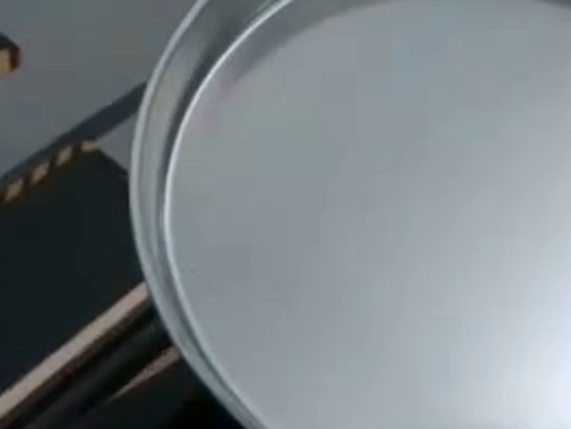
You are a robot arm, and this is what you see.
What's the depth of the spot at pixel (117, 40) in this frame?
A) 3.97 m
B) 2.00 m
B) 2.00 m
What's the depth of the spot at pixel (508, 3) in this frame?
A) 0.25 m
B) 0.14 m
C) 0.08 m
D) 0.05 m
C) 0.08 m
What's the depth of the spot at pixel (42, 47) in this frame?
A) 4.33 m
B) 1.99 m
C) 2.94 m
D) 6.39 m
B) 1.99 m
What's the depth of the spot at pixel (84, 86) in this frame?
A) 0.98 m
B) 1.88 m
B) 1.88 m
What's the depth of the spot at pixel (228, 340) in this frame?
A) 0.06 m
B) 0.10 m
A) 0.06 m
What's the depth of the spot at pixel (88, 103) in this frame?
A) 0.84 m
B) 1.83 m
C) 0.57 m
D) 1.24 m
B) 1.83 m
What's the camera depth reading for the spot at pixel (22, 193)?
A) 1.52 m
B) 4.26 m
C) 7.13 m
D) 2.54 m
A) 1.52 m
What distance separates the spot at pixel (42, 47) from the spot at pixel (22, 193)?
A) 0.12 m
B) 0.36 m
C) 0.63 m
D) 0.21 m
C) 0.63 m
